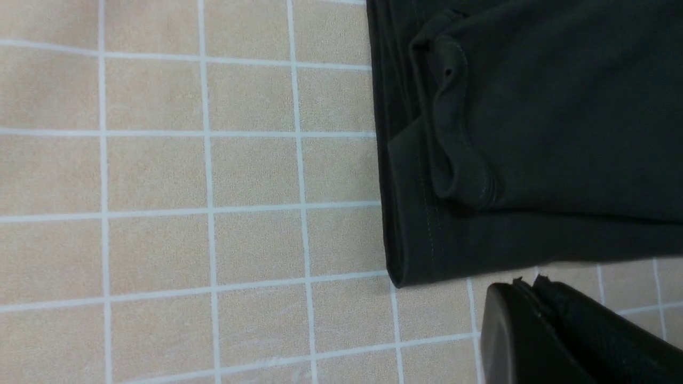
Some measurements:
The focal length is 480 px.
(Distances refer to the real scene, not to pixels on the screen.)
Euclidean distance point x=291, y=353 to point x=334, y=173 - 10 centimeters.
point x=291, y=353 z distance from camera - 26 centimeters.
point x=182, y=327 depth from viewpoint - 24 centimeters.
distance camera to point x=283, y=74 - 27 centimeters.
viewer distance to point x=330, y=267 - 27 centimeters.
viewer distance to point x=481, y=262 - 28 centimeters.
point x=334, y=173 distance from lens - 27 centimeters.
